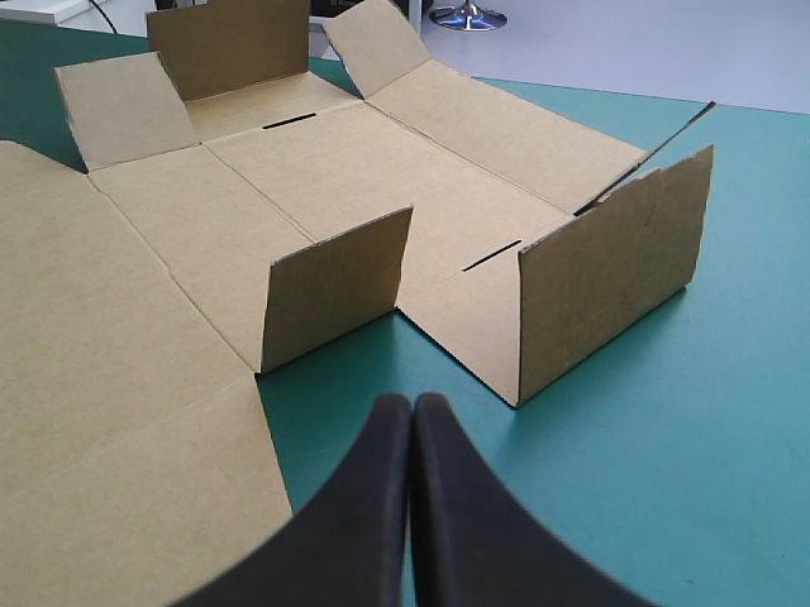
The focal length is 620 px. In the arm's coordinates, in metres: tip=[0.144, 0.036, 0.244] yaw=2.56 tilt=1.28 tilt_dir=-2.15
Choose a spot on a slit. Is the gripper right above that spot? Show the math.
Slit: at (471, 266)
Going straight down, the gripper lands: below the image
Offset right in the image ≈ 0.046 m
Offset up in the image ≈ 0.277 m
Image right, in the arm's axes = (cos(yaw), sin(yaw)) = (cos(2.56), sin(2.56)) = (-0.836, 0.549)
Image up, in the arm's axes = (-sin(yaw), cos(yaw)) = (-0.549, -0.836)
Move = offset right × image right + offset up × image up = 0.046 × (-0.836, 0.549) + 0.277 × (-0.549, -0.836) = (-0.191, -0.206) m
Target = tip + move = (0.144, 0.036) + (-0.191, -0.206) = (-0.047, -0.170) m
Length of the move = √((-0.191)² + (-0.206)²) = 0.281 m
Lined up (within 0.02 m)? 0.281 ≥ 0.02, so no
